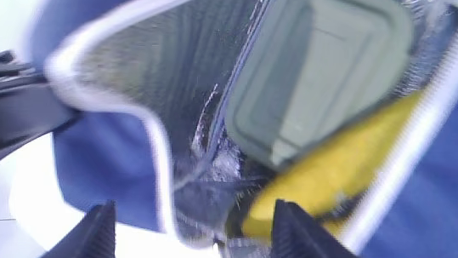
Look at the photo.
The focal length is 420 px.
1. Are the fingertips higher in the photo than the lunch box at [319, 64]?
no
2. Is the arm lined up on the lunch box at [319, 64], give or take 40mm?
no
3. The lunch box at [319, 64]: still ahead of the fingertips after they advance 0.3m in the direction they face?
no
